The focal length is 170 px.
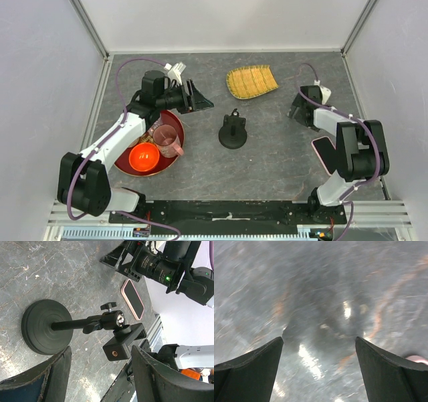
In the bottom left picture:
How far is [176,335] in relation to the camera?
0.852 m

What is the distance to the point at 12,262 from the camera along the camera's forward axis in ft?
0.952

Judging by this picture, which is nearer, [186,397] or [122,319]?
[186,397]

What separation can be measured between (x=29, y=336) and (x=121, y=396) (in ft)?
1.188

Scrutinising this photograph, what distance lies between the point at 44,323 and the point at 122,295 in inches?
12.84

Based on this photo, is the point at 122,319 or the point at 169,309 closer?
the point at 122,319

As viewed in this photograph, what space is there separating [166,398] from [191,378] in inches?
0.79

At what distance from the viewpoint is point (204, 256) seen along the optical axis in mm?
631

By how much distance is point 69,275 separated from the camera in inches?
15.51

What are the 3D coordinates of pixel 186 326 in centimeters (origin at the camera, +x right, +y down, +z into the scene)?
(38.5, 2.6, 80.0)

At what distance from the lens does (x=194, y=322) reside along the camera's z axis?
0.772m

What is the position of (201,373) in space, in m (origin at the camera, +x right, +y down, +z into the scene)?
(0.512, 0.281, 0.892)

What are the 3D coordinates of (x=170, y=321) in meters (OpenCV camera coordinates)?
(0.315, 0.002, 0.831)

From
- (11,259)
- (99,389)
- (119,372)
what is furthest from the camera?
(119,372)

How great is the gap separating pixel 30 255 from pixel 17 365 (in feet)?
0.686

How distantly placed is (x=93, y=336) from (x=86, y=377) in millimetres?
106

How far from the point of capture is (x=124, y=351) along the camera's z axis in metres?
0.205

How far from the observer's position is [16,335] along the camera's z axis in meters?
0.283

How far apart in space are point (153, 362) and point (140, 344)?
1.852 ft

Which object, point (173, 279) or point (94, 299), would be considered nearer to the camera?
point (173, 279)

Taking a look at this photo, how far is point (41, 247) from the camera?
339 mm

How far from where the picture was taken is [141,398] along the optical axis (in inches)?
4.20

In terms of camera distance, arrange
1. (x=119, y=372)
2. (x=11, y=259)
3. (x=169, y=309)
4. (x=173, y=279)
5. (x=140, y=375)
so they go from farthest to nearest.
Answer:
(x=169, y=309), (x=119, y=372), (x=173, y=279), (x=11, y=259), (x=140, y=375)
